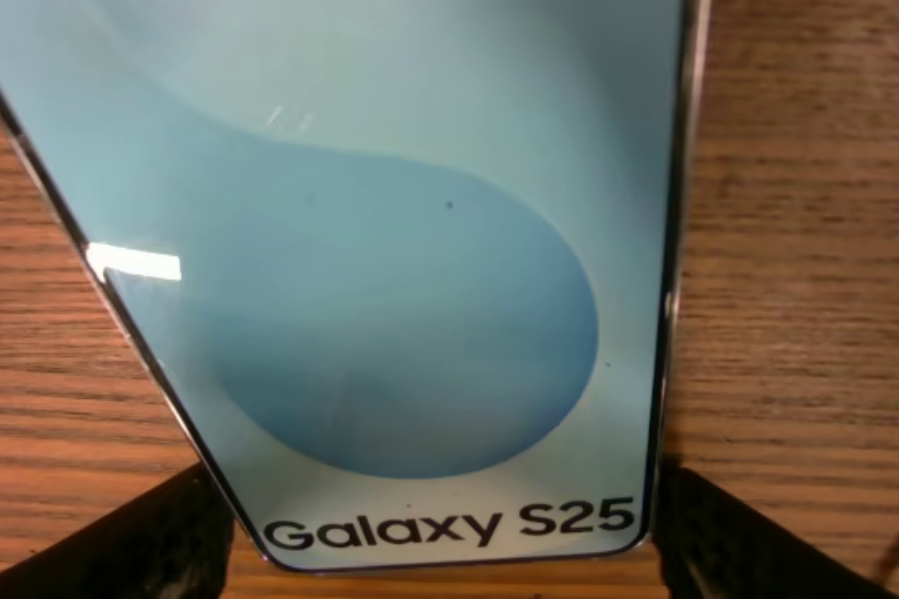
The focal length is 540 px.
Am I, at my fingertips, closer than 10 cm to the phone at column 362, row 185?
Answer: Yes
